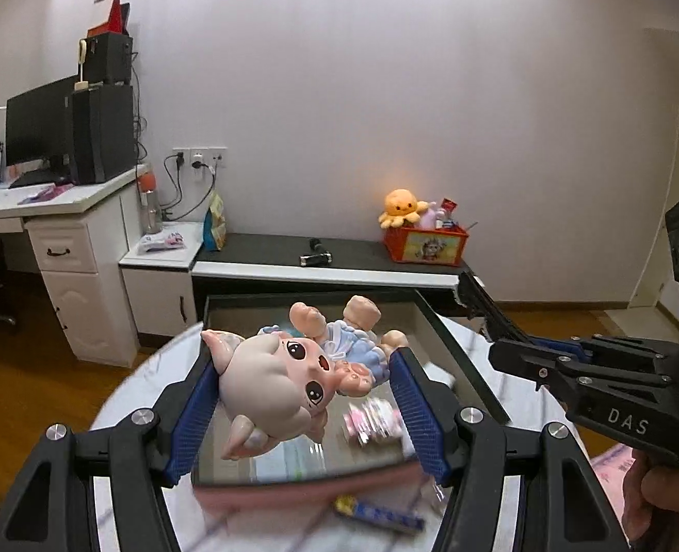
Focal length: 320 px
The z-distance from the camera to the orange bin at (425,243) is 51.1 in.
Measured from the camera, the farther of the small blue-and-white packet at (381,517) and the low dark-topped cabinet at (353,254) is the low dark-topped cabinet.
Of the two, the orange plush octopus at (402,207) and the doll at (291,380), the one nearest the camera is the doll.
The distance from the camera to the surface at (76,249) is 30.4 in.
